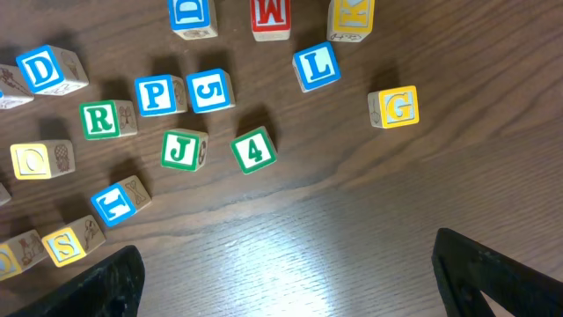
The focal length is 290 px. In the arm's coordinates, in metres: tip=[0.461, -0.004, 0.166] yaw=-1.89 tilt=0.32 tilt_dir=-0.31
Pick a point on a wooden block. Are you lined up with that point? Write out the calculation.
Wooden block: at (44, 158)
Where the gripper would land: (279, 174)
Gap right in the picture ≈ -0.196 m
Gap up in the picture ≈ 0.017 m
Picture right, in the arm's axes = (cos(yaw), sin(yaw)) = (cos(-1.89), sin(-1.89)) = (-0.314, -0.949)
Picture up, in the arm's axes = (-sin(yaw), cos(yaw)) = (0.949, -0.314)
Move = gap right × picture right + gap up × picture up = -0.196 × (-0.314, -0.949) + 0.017 × (0.949, -0.314) = (0.078, 0.181) m
New position = tip + move = (0.461, -0.004) + (0.078, 0.181) = (0.539, 0.177) m
Length of the move = √(0.078² + 0.181²) = 0.197 m
Lined up (within 0.02 m)? 0.197 ≥ 0.02, so no
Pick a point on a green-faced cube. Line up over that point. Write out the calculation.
Green-faced cube: at (185, 142)
Where the gripper would land: (279, 174)
Gap right in the picture ≈ -0.078 m
Gap up in the picture ≈ 0.031 m
Picture right, in the arm's axes = (cos(yaw), sin(yaw)) = (cos(-1.89), sin(-1.89)) = (-0.314, -0.949)
Picture up, in the arm's axes = (-sin(yaw), cos(yaw)) = (0.949, -0.314)
Move = gap right × picture right + gap up × picture up = -0.078 × (-0.314, -0.949) + 0.031 × (0.949, -0.314) = (0.054, 0.064) m
New position = tip + move = (0.461, -0.004) + (0.054, 0.064) = (0.515, 0.060) m
Length of the move = √(0.054² + 0.064²) = 0.084 m
Already lined up (within 0.02 m)? 0.084 ≥ 0.02, so no
